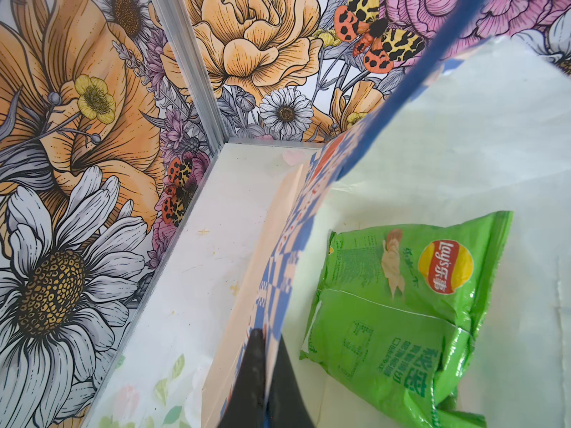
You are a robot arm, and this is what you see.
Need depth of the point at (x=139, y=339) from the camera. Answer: 38.5 cm.
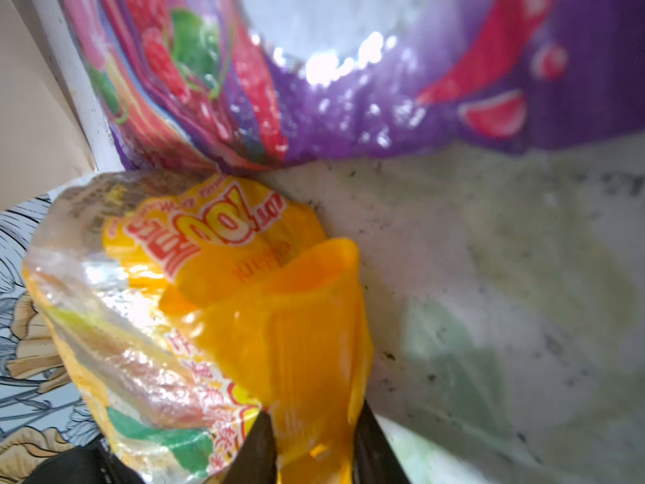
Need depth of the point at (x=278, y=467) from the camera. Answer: 7.0 cm.
